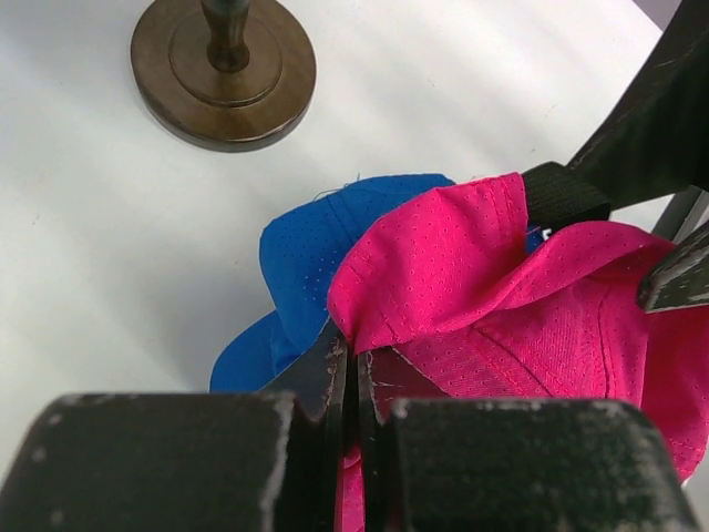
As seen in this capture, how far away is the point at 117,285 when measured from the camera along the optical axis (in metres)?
0.338

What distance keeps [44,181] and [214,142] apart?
5.27 inches

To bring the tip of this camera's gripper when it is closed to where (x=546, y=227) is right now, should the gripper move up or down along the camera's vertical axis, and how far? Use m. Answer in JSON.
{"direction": "up", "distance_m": 0.032}

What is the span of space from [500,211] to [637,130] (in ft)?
0.253

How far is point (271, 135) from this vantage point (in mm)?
374

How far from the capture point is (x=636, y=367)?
147mm

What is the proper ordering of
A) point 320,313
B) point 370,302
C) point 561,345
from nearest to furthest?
point 370,302 → point 561,345 → point 320,313

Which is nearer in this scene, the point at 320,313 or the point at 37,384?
the point at 320,313

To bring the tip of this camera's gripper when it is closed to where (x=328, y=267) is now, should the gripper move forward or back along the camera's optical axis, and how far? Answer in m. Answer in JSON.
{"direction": "forward", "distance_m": 0.031}

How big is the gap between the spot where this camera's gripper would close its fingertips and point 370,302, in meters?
0.037

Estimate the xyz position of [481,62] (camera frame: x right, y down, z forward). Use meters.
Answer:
(0.131, -0.220, 0.458)

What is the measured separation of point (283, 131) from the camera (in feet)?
1.243

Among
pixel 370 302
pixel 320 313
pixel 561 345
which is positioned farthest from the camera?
pixel 320 313

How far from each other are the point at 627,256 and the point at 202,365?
30.5 cm

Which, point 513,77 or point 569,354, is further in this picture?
point 513,77

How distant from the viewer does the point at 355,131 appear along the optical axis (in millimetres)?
410

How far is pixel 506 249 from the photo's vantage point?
0.129 metres

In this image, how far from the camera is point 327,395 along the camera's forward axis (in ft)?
0.256

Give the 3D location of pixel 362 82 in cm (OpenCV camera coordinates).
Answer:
(0.4, -18.2, 42.0)

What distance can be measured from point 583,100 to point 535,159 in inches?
4.09

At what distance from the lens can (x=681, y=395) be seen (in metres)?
0.150

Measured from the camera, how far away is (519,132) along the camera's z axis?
0.455 meters

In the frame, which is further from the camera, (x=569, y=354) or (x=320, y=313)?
(x=320, y=313)

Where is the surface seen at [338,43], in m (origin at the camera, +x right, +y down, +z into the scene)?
(-0.019, -0.220, 0.420)

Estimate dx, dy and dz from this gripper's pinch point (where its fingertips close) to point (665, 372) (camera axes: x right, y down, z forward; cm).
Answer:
(11.1, 1.9, 0.3)

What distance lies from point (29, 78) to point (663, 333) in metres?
0.459

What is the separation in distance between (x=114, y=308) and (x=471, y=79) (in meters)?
0.402
